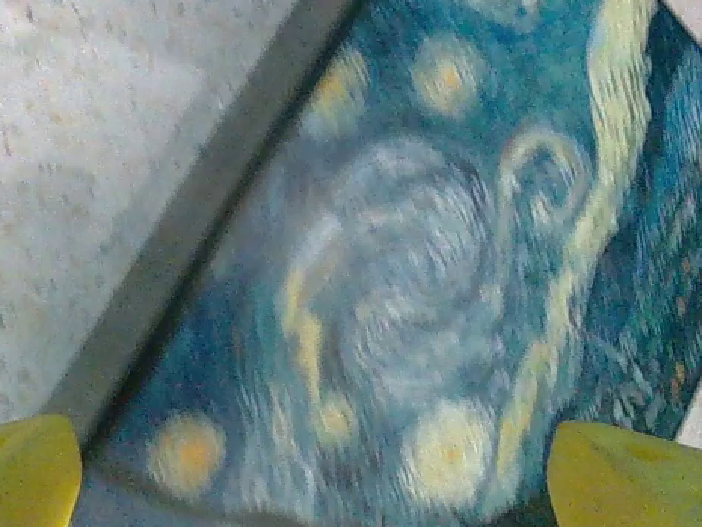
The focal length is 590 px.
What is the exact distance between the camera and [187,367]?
130 millimetres

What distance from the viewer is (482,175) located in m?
0.16

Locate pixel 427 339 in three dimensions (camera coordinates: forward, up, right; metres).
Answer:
(0.160, -0.020, 0.020)

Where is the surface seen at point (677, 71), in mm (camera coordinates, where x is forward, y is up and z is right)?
(194, 62, 105)

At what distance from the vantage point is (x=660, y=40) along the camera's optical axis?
0.620 ft

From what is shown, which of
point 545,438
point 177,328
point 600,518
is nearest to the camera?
point 600,518

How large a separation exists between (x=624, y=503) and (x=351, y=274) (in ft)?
0.26

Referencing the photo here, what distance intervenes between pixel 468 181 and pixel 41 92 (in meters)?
0.14

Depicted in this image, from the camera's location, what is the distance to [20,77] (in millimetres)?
179

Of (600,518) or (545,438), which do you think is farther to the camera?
(545,438)

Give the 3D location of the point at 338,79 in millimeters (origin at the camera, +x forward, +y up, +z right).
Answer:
(139, 44, -3)

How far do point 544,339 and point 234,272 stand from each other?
98 mm

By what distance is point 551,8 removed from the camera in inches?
6.58

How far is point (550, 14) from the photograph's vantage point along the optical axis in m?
0.17

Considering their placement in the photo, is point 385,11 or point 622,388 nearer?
point 385,11

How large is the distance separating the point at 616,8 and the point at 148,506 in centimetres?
18.7

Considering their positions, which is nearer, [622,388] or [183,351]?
[183,351]

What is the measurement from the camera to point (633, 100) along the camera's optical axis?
0.19 metres

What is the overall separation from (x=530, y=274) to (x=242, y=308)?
0.09 meters

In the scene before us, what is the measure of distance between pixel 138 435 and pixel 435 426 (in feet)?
0.26

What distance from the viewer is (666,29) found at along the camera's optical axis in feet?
0.62

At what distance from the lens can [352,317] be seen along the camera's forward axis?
5.84 inches

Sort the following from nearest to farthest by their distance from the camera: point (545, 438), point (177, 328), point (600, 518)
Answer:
point (600, 518)
point (177, 328)
point (545, 438)
